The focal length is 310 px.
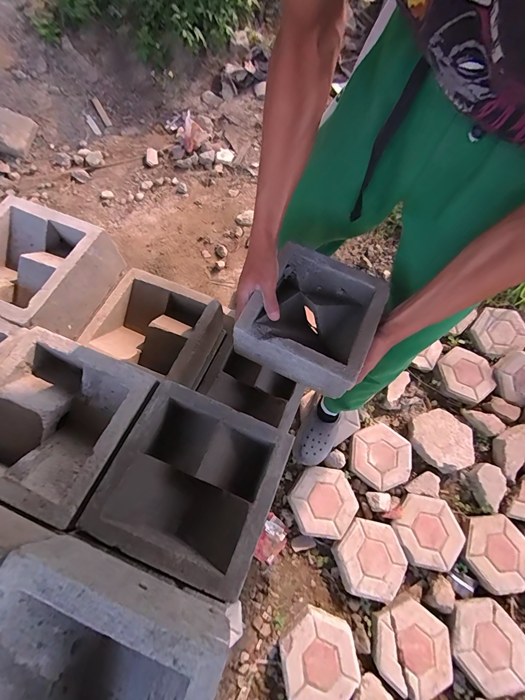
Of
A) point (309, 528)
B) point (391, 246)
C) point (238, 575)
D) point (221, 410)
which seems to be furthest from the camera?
point (391, 246)

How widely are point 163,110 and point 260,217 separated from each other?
65.43 inches

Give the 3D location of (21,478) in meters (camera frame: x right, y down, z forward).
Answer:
(-0.285, 0.152, 0.371)

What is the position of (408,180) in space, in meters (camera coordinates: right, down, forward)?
(0.226, -0.263, 0.487)

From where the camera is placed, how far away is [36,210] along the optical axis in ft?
1.753

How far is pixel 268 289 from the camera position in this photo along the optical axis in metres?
0.480

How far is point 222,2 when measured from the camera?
150.8 centimetres

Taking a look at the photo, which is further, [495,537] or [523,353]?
[523,353]

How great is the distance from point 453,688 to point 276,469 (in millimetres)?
1004

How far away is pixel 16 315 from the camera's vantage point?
45.8 cm

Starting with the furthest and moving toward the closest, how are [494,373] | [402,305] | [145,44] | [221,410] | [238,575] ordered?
[145,44], [494,373], [402,305], [221,410], [238,575]

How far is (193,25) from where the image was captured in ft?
4.973

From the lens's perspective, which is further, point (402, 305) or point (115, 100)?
point (115, 100)

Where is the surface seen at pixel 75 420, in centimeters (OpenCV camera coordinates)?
(-26.4, 9.9, 44.3)

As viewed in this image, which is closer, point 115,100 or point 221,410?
point 221,410

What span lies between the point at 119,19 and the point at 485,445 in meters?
2.501

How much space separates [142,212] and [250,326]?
124.2cm

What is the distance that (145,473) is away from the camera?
0.402m

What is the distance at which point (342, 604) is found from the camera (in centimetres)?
91.4

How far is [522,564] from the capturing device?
92.6 centimetres

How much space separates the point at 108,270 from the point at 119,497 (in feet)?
1.274

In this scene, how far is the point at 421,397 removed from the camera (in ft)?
3.847

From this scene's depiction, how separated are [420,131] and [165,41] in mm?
1777
